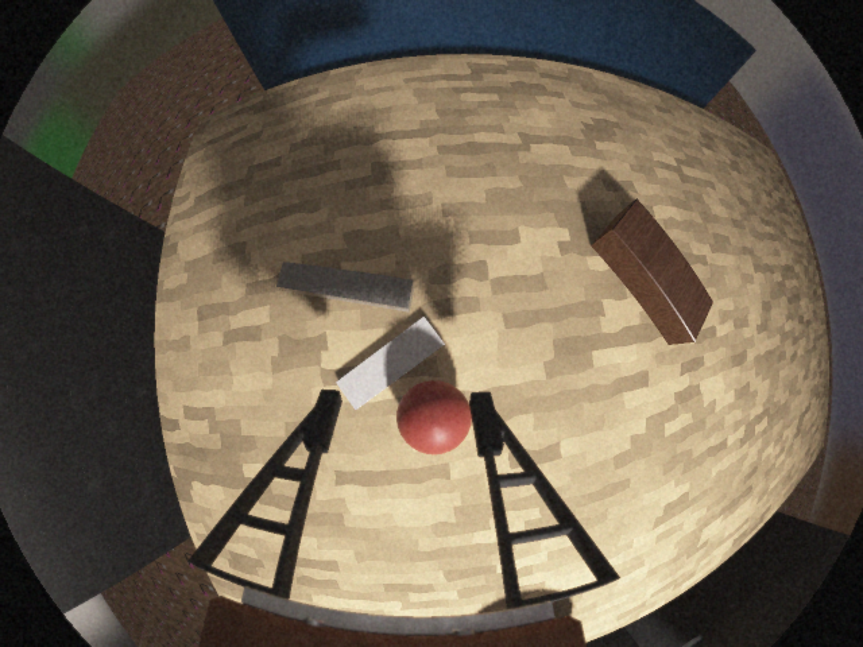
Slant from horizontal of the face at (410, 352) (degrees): 0°
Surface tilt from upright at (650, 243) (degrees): 90°
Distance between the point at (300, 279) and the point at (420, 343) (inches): 3.3 in
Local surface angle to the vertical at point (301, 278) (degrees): 90°
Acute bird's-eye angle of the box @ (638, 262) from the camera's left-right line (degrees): 47°
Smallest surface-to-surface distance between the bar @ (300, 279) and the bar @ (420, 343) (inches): 0.3 in
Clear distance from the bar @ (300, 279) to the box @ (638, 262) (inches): 5.0 in
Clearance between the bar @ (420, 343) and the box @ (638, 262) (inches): 4.9 in
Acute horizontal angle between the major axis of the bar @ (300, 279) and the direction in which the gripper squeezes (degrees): 10°
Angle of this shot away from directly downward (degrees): 7°
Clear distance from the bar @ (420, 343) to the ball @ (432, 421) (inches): 0.5 in
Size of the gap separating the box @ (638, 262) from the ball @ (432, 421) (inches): 5.3 in
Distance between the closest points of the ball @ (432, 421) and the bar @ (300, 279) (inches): 1.6 in
